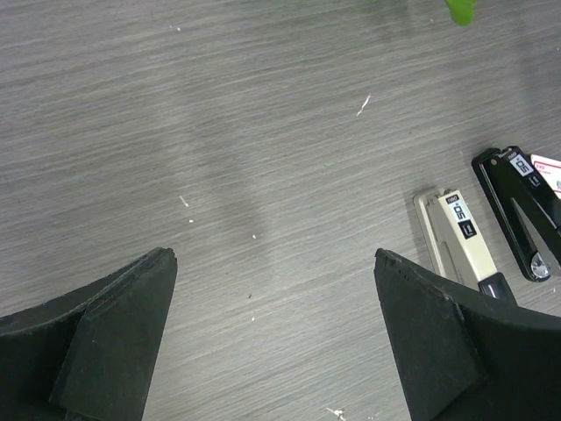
depth at the spot at 198,84 (centimeters) = 29.1
Distance (the spot at 362,148, the spot at 198,84) (centimeters) = 15.7
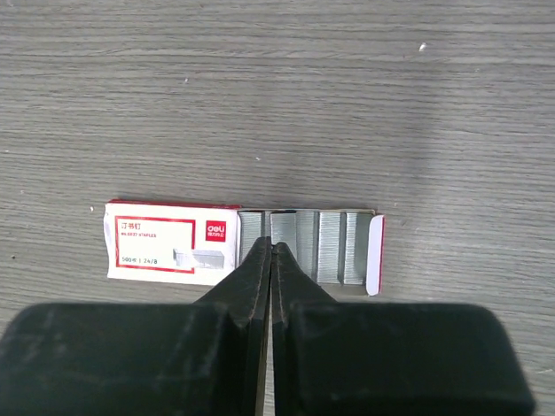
depth at the spot at 505,171 (centimeters) = 15.8
Distance (the spot at 505,171, the spot at 463,289) (centimeters) = 5.9
